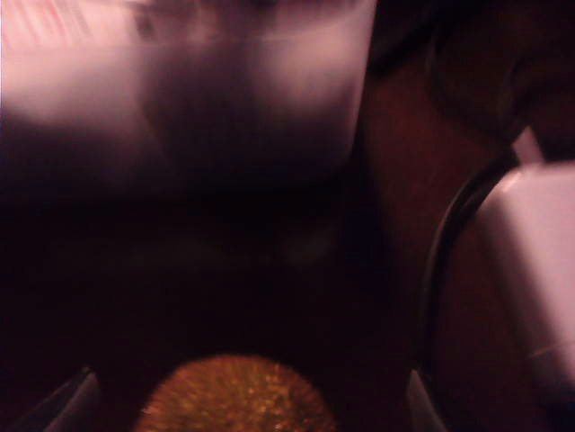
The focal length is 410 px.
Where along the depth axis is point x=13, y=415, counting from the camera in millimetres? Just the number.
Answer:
144
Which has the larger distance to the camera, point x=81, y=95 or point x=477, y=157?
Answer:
point x=477, y=157
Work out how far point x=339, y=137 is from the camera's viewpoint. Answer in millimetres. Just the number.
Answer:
158
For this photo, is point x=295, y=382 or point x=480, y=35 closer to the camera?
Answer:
point x=295, y=382
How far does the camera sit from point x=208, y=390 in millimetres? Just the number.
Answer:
103
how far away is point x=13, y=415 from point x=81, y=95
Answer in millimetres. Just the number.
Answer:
114
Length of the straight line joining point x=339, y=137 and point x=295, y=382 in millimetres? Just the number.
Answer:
91
